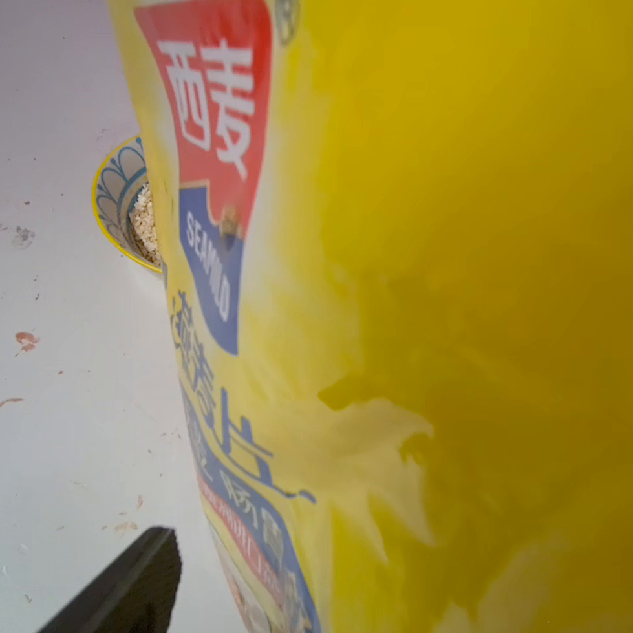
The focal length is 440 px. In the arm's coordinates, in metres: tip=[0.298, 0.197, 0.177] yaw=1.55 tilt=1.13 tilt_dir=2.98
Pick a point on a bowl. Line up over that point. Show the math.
Bowl: at (119, 183)
Going straight down, the gripper lands at: (265, 610)
Offset right in the picture ≈ -0.125 m
Offset up in the picture ≈ 0.201 m
Picture right, in the arm's axes = (cos(yaw), sin(yaw)) = (cos(1.55), sin(1.55)) = (0.021, 1.000)
Picture up, in the arm's axes = (-sin(yaw), cos(yaw)) = (-1.000, 0.021)
Move = offset right * picture right + offset up * picture up = -0.125 * (0.021, 1.000) + 0.201 * (-1.000, 0.021) = (-0.204, -0.121) m
New position = tip + move = (0.298, 0.197) + (-0.204, -0.121) = (0.094, 0.076) m
Length of the move = sqrt((-0.204)^2 + (-0.121)^2) = 0.237 m
Already lined up (within 0.02 m)? 0.237 >= 0.02, so no
